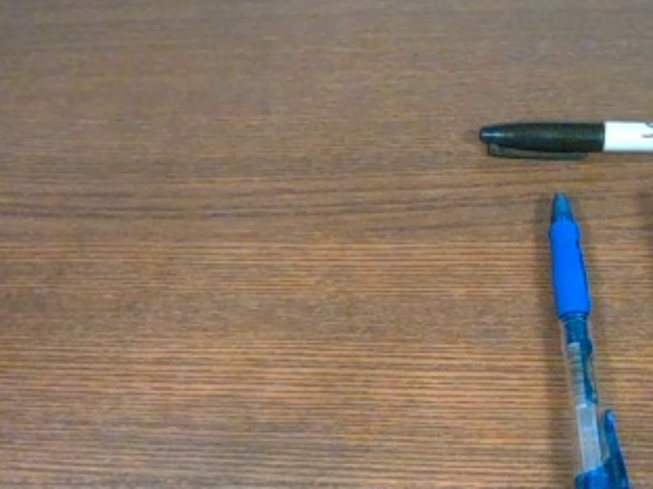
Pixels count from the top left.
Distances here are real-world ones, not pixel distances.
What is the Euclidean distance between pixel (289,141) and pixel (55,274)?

4.3 in

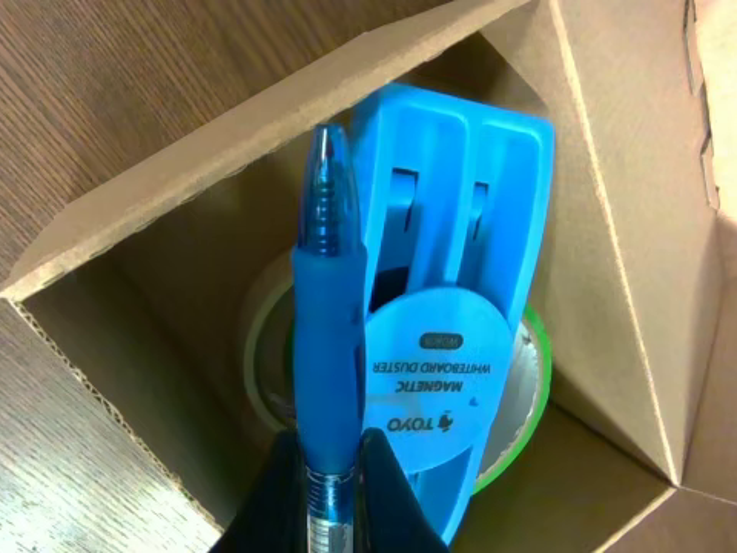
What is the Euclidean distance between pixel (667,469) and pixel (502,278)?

4.8 in

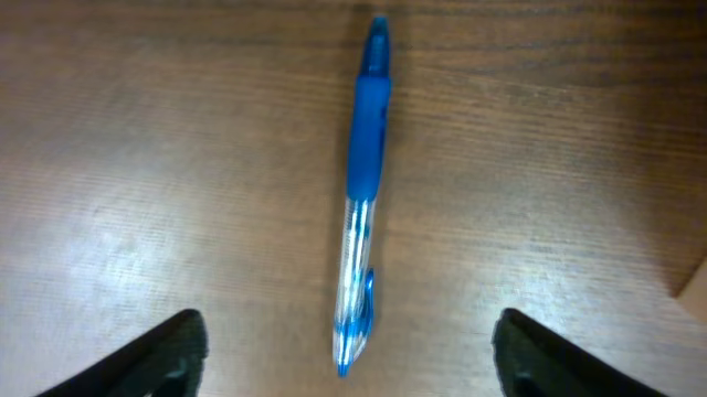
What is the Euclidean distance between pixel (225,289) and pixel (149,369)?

3.5 in

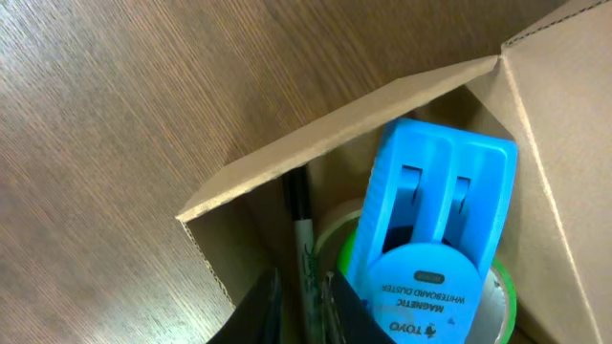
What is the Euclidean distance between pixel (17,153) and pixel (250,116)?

6.1 in

